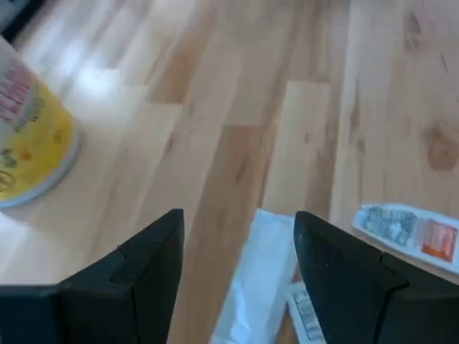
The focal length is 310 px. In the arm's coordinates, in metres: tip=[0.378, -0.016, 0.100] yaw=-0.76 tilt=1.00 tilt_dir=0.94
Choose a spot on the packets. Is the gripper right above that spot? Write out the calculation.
Packets: at (414, 234)
Going straight down, the gripper lands at: (263, 297)
Error right in the picture ≈ 0.091 m
Error up in the picture ≈ 0.030 m
Picture right, in the arm's axes = (cos(yaw), sin(yaw)) = (cos(-0.76), sin(-0.76)) = (0.725, -0.689)
Picture up, in the arm's axes = (-sin(yaw), cos(yaw)) = (0.689, 0.725)
Move = error right · picture right + error up · picture up = 0.091 · (0.725, -0.689) + 0.030 · (0.689, 0.725) = (0.087, -0.041) m
Target = tip + move = (0.378, -0.016) + (0.087, -0.041) = (0.465, -0.057) m
Distance to move = √(0.087² + (-0.041)²) = 0.096 m
Lined up (within 0.02 m)? 0.096 ≥ 0.02, so no
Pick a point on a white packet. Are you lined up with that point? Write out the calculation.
White packet: at (254, 277)
Going straight down, the gripper lands at: (263, 297)
Error right in the picture ≈ -0.004 m
Error up in the picture ≈ 0.013 m
Picture right, in the arm's axes = (cos(yaw), sin(yaw)) = (cos(-0.76), sin(-0.76)) = (0.725, -0.689)
Picture up, in the arm's axes = (-sin(yaw), cos(yaw)) = (0.689, 0.725)
Move = error right · picture right + error up · picture up = -0.004 · (0.725, -0.689) + 0.013 · (0.689, 0.725) = (0.006, 0.012) m
Target = tip + move = (0.378, -0.016) + (0.006, 0.012) = (0.384, -0.004) m
Distance to move = √(0.006² + 0.012²) = 0.013 m
Lined up (within 0.02 m)? 0.013 < 0.02, so yes
